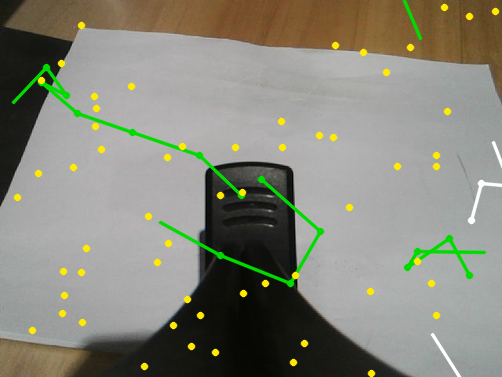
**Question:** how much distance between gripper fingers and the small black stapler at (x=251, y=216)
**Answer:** 1.7 centimeters

